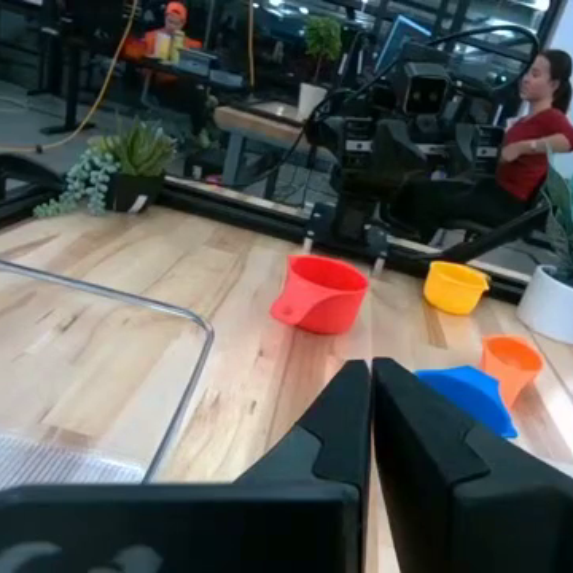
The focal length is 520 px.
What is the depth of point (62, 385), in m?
0.34
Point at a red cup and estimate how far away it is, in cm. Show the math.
Pixel: (319, 303)
Endpoints: (285, 282), (358, 308)
Apparent span = sqrt((358 - 285)^2 + (308 - 282)^2) = 77 px
Real span: about 7.8 cm
Depth = focal length * real span / apparent span = 520 * 7.8 / 77 = 52.7 cm
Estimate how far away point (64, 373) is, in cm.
35.6
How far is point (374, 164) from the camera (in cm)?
56.3
